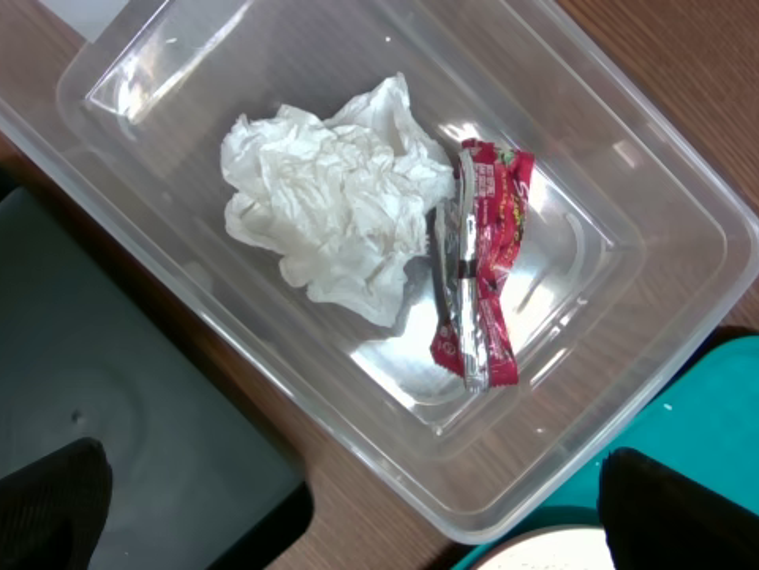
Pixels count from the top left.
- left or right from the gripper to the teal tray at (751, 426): right
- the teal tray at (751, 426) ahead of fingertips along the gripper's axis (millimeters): 182
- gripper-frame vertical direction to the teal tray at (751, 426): down
